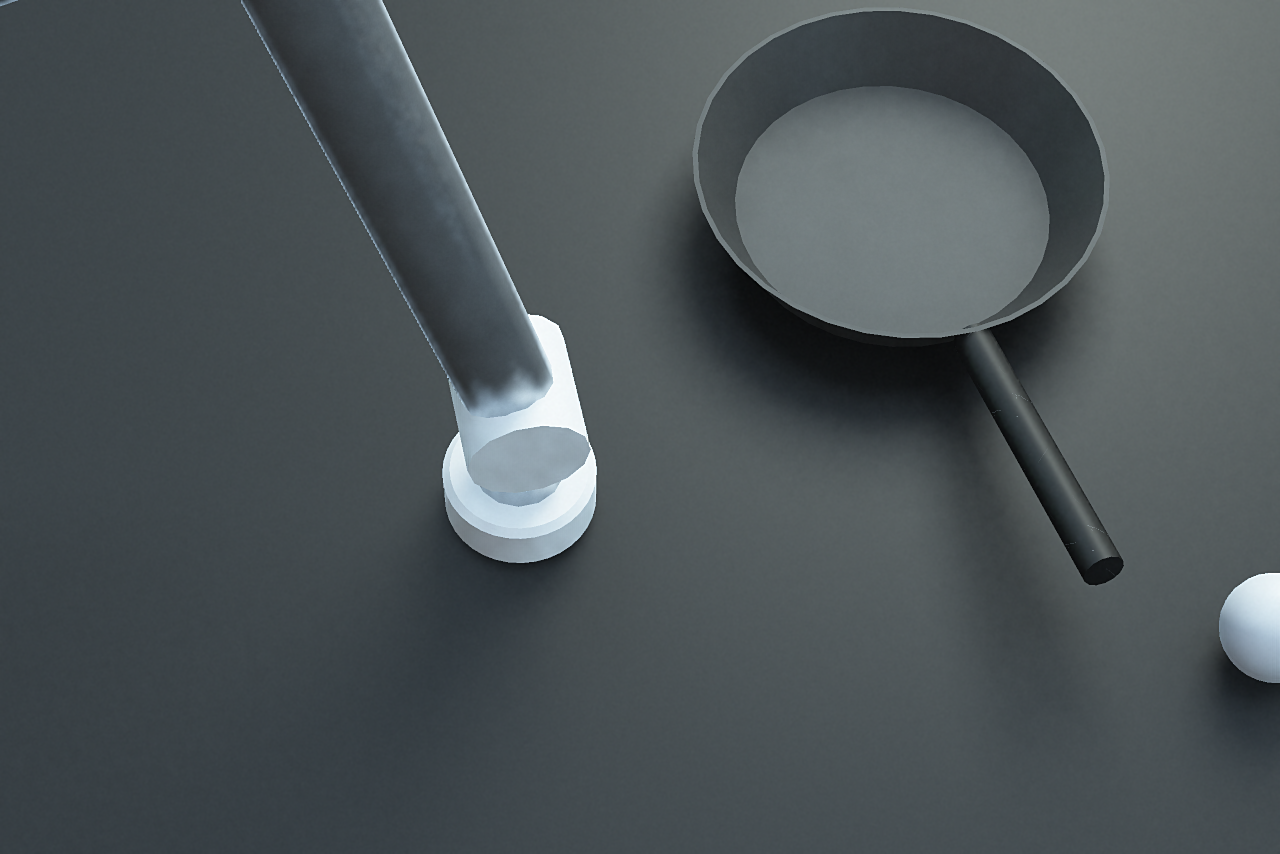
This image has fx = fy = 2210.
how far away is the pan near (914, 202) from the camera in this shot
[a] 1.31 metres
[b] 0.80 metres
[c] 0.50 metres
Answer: [a]
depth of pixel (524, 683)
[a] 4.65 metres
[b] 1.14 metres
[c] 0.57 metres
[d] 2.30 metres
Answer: [b]
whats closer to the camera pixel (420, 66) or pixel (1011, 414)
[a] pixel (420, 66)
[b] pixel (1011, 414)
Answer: [b]
